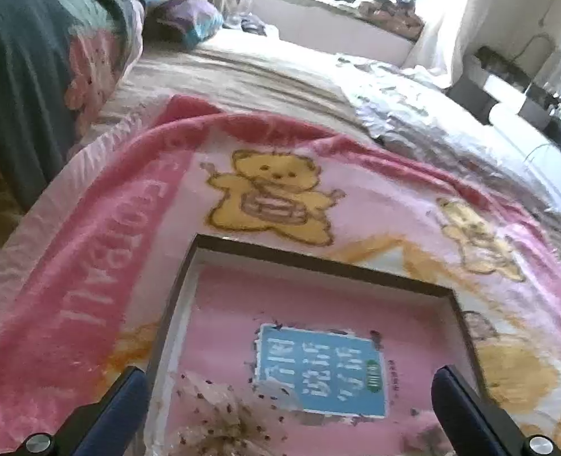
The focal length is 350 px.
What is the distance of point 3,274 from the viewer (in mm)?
265

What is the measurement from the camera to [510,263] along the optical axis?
1.767ft

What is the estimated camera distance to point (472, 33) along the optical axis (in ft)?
7.099

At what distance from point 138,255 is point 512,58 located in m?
3.265

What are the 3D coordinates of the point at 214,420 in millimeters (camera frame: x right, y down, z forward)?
(-47, 132, 214)

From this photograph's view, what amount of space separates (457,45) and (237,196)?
2.605 m

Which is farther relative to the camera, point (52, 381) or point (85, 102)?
point (85, 102)

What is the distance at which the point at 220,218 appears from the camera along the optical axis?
0.420m

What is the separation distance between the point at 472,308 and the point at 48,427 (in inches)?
19.76

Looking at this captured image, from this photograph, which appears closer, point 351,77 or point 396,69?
point 351,77

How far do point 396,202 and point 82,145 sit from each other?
20.25 inches

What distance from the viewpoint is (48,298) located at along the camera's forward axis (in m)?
0.276

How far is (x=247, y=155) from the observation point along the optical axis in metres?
0.549

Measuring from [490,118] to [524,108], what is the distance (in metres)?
0.320

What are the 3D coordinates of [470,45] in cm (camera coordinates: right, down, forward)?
(152.0, -156.1, 231.1)

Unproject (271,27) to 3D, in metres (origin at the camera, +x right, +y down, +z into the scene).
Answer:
(-0.071, -1.405, 2.159)

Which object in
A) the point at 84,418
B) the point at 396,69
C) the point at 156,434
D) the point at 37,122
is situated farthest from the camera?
the point at 396,69

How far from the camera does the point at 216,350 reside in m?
0.286

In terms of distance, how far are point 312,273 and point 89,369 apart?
0.238 m

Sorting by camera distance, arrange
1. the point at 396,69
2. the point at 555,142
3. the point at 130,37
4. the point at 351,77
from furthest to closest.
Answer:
the point at 555,142
the point at 396,69
the point at 351,77
the point at 130,37

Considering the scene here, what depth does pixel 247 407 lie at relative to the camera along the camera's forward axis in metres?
0.224

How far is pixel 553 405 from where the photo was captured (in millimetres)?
316

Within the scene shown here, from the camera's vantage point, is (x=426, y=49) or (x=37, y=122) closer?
(x=37, y=122)
